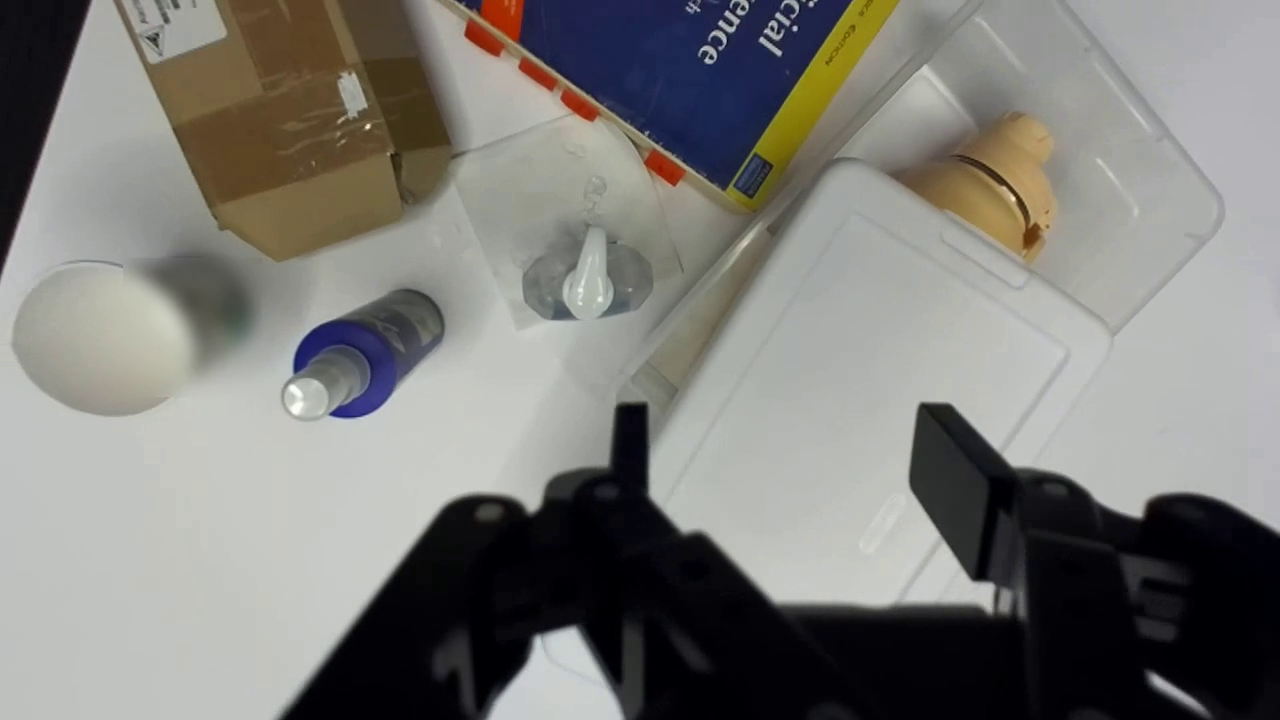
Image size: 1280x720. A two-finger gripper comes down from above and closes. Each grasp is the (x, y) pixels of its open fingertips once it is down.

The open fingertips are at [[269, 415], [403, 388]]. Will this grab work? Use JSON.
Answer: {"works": true}

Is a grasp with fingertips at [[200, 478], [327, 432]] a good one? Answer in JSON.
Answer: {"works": false, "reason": "finger_hits_object"}

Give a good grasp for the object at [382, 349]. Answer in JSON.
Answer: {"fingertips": [[298, 324], [357, 431]]}

